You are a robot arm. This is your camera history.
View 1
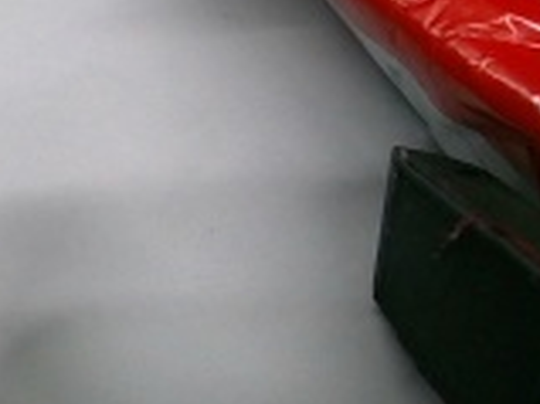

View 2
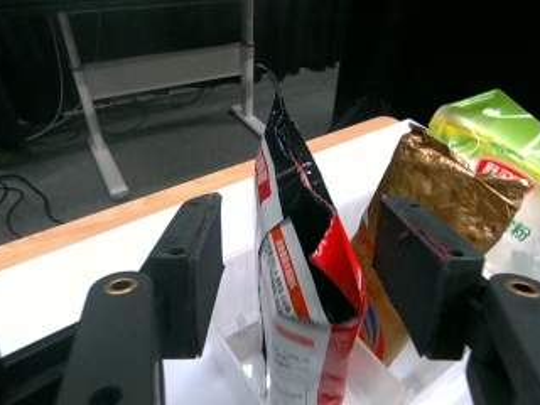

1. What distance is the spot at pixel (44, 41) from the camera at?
about 156.2 cm
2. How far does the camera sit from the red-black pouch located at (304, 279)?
about 13.2 cm
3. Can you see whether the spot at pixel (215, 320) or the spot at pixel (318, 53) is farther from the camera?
the spot at pixel (318, 53)
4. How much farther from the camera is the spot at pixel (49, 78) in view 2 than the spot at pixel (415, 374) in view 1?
154.2 cm
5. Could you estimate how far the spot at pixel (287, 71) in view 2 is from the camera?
about 225.8 cm
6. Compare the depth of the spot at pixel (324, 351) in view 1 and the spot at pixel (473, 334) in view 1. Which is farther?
the spot at pixel (324, 351) in view 1
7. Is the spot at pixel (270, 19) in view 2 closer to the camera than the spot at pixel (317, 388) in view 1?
no
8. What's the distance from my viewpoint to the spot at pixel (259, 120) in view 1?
about 13.2 cm
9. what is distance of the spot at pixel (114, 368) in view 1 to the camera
about 11.1 cm
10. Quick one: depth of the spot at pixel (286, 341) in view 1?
about 11.4 cm
